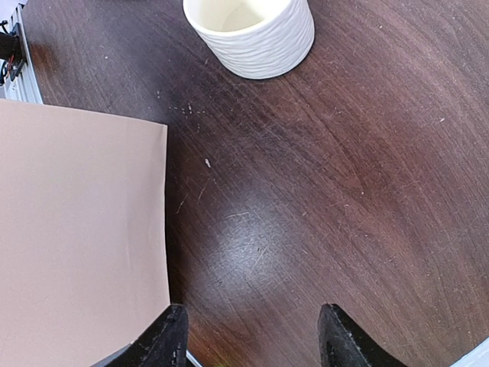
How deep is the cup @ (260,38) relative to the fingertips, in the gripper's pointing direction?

Something like 12.7 centimetres.

